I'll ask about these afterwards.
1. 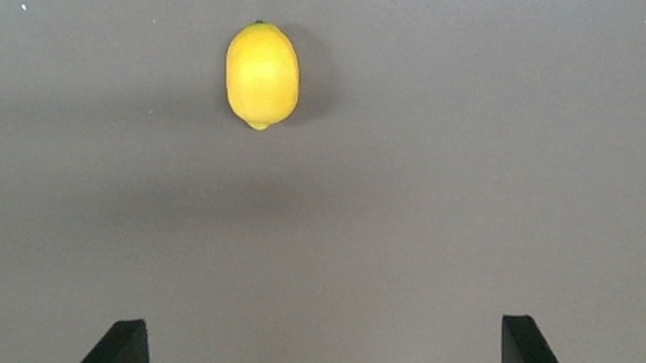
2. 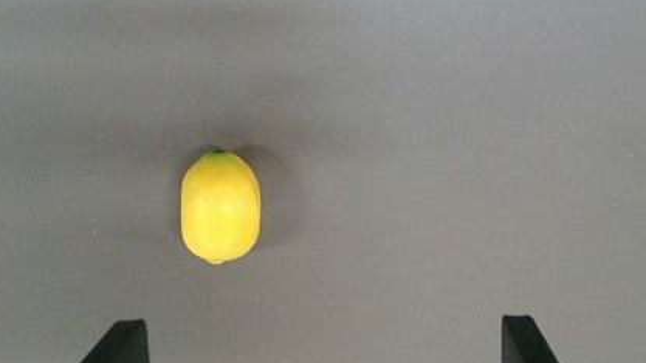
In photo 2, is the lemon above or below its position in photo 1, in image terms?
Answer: below
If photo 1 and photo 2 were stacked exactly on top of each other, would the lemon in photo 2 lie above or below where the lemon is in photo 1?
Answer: below
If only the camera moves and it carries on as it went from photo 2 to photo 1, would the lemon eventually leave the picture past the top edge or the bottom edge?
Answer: the top edge
